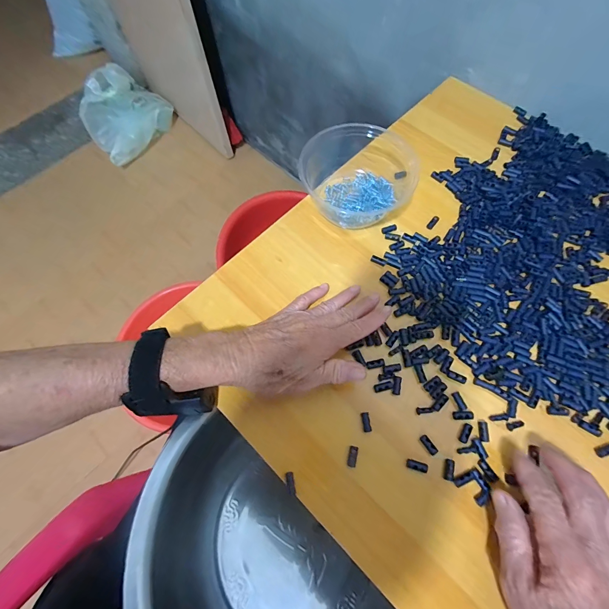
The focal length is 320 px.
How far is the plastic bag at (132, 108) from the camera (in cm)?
107.2
